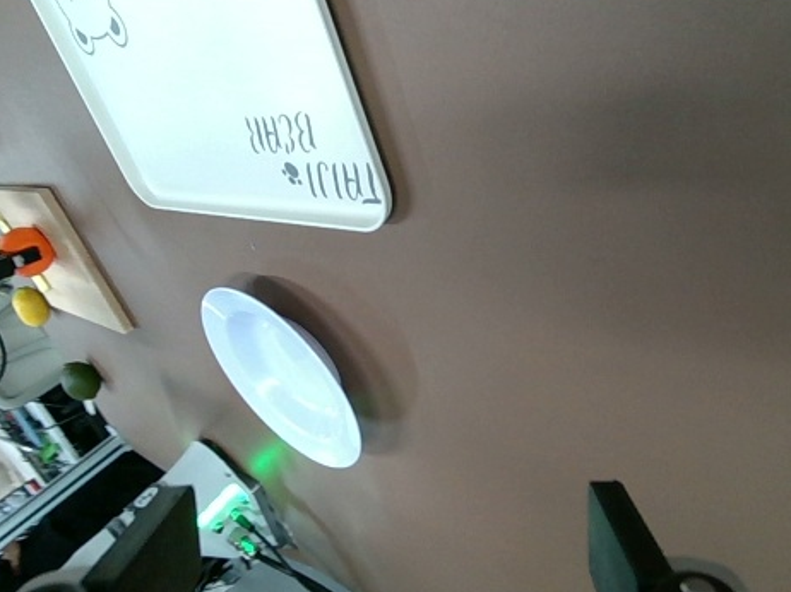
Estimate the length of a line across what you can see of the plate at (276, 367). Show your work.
Physical size ≈ 21.5 cm
Opposite edges: (205, 296), (361, 452)
Size in pixels = √((361 − 205)² + (452 − 296)²) = 221 px
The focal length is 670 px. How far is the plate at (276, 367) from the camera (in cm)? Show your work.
Depth = focal length × physical size ÷ size in pixels = 670 × 21.5 ÷ 221 = 65.2 cm
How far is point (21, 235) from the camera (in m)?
0.98
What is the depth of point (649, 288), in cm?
34.9
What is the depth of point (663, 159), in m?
0.30
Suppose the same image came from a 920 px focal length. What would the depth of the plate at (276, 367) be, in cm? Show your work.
Depth = focal length × physical size ÷ size in pixels = 920 × 21.5 ÷ 221 = 89.5 cm
